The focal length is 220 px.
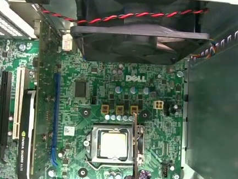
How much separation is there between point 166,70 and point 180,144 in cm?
9.8

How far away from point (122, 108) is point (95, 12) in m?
0.152

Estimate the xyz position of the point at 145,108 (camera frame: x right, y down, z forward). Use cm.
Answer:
(3.5, 2.4, 28.3)

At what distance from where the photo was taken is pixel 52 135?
258 mm

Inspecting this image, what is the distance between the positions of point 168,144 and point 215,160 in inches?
3.15

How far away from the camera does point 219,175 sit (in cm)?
19.7

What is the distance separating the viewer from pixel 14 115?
0.262 meters

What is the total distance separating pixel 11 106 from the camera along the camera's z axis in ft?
0.890

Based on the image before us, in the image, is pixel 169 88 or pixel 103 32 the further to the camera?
pixel 169 88

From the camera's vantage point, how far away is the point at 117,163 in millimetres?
275

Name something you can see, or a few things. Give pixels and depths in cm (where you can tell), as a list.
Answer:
- processor [113,146]: 27.2 cm
- ram [135,139]
- black fan [139,40]: 17.0 cm
- grey power supply box [222,129]: 19.7 cm

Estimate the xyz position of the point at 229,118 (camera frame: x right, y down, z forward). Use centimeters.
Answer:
(9.6, 2.5, 18.7)

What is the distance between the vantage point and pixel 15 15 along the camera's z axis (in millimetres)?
208

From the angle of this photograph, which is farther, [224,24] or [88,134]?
[88,134]

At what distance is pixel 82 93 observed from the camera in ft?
0.918

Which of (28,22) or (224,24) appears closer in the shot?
(224,24)

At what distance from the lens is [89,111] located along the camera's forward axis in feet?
0.917

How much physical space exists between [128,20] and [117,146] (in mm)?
174
